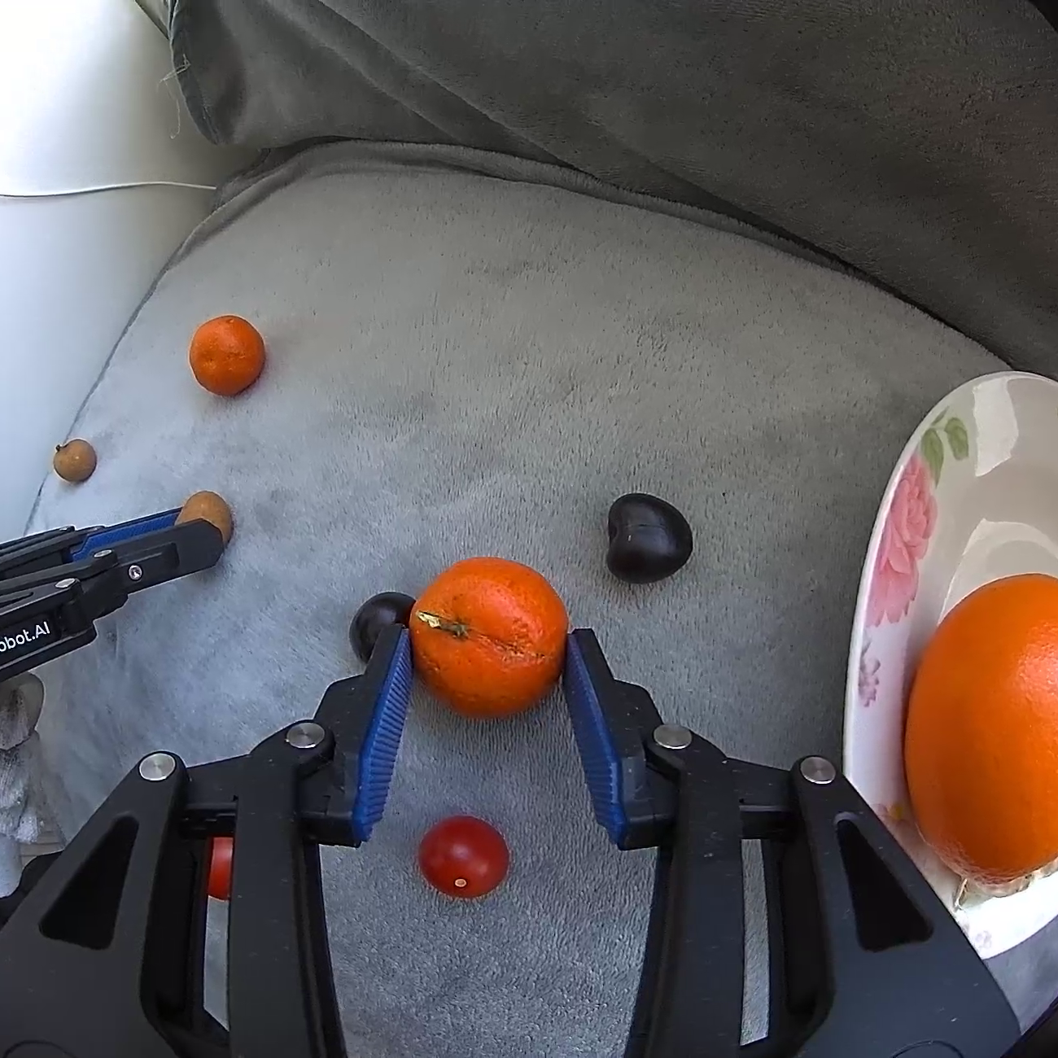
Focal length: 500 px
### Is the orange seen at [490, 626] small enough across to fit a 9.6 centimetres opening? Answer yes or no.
Yes.

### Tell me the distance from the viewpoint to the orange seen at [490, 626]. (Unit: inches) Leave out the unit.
4.4

